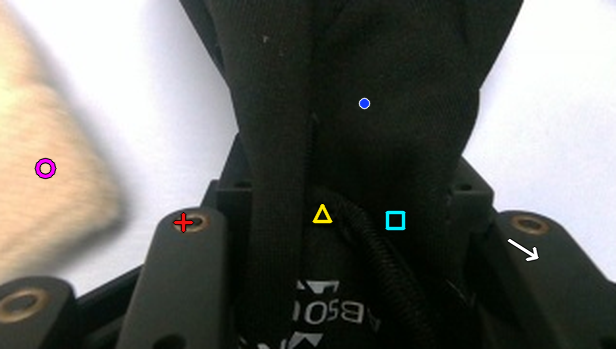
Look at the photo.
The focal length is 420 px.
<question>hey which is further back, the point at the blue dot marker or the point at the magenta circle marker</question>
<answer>the point at the magenta circle marker</answer>
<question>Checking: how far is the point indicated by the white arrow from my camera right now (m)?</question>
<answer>0.067 m</answer>
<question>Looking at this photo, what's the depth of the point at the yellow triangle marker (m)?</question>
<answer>0.089 m</answer>
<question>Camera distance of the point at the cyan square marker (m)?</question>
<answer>0.086 m</answer>
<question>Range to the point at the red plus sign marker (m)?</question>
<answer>0.078 m</answer>
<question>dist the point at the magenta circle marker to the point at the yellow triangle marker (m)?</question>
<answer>0.094 m</answer>
